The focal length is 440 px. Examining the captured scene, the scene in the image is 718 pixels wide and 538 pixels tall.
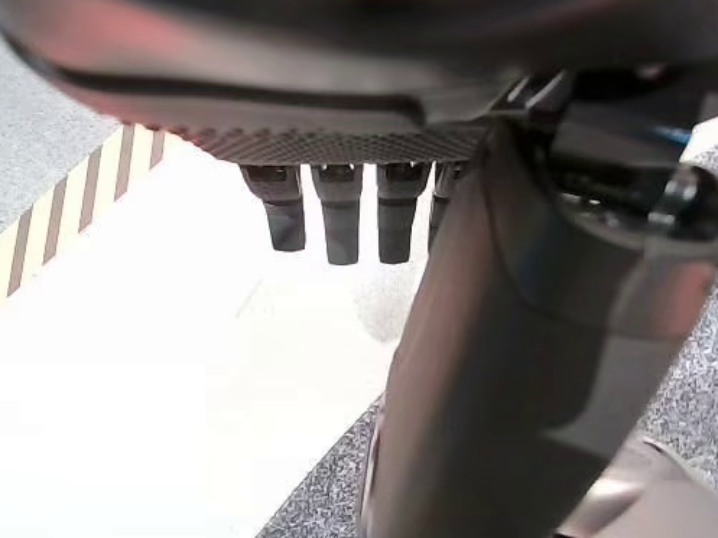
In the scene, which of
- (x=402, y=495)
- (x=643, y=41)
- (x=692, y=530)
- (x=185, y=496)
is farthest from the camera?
(x=185, y=496)

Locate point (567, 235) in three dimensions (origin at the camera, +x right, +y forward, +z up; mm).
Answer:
(24, 51, 4)

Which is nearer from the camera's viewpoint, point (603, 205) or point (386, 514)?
point (603, 205)

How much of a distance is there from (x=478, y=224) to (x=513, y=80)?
0.72 inches

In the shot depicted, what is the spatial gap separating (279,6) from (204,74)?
0.047 feet

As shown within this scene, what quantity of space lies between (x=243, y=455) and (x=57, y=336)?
0.292m

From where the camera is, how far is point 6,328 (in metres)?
0.592

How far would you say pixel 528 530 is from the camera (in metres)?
0.077

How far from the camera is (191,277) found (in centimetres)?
56.4

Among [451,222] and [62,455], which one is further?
[62,455]

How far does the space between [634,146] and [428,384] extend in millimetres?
44

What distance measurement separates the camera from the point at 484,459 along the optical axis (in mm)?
69

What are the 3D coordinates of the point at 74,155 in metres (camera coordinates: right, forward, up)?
(-0.390, 0.614, 0.157)

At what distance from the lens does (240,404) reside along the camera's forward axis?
20.97 inches

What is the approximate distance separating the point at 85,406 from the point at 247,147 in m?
0.598

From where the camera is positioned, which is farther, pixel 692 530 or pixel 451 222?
pixel 692 530

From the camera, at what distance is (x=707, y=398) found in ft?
1.498

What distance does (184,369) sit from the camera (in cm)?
54.8

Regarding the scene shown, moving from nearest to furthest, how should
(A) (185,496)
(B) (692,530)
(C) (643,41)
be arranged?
(C) (643,41) < (B) (692,530) < (A) (185,496)

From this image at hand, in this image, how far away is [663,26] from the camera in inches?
1.87

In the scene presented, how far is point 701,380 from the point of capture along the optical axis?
1.510ft

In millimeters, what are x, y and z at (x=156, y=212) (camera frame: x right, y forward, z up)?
(-264, 584, 74)

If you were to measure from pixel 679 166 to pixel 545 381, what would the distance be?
0.116 feet
